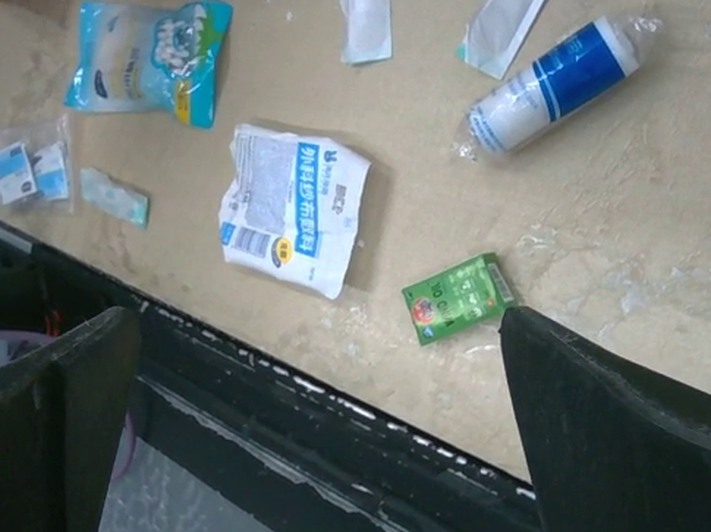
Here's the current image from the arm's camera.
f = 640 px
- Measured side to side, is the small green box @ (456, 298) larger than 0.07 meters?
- no
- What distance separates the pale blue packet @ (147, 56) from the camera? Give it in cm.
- Estimated at 48.6 centimeters.
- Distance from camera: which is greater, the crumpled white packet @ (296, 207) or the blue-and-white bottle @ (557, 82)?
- The crumpled white packet, by depth.
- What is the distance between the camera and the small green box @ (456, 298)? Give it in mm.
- 350 millimeters from the camera.
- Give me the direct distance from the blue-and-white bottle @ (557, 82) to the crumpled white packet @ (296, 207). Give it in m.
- Looks like 0.176 meters.
